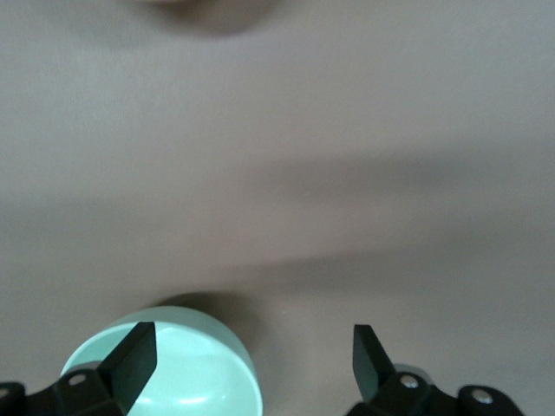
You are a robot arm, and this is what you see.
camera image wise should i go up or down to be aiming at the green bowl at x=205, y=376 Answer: down
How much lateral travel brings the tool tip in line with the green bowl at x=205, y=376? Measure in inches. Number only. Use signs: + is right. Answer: -2.0
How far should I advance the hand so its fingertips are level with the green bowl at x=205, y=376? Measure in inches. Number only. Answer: 4.1
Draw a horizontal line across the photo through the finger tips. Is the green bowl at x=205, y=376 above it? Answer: no
